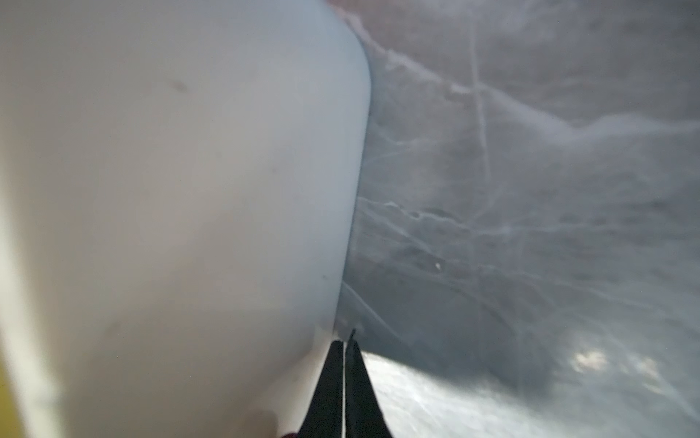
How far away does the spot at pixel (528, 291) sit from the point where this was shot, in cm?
I'd say 7.1 cm.
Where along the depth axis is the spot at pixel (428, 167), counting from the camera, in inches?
Somewhere near 3.0 in.
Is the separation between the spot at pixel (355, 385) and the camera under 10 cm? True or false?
True.
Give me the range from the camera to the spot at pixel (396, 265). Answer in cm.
The depth is 8.8 cm.
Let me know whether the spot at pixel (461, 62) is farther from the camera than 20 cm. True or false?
False.
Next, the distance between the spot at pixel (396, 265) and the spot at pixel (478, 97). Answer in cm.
Looks like 5.4 cm.
